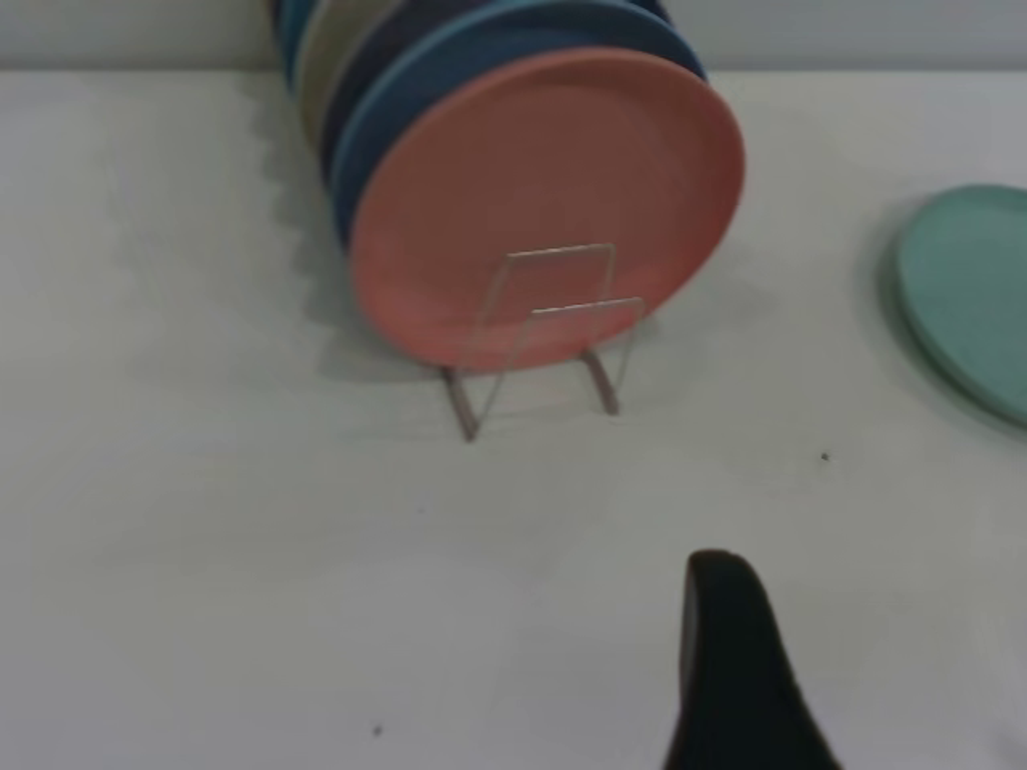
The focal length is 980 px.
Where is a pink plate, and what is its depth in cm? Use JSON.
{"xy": [583, 145], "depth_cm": 46.1}
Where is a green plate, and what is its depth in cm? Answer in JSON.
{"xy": [960, 265], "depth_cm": 66.1}
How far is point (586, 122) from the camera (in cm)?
45.0
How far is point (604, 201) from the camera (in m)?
0.495
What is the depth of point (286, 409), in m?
0.515
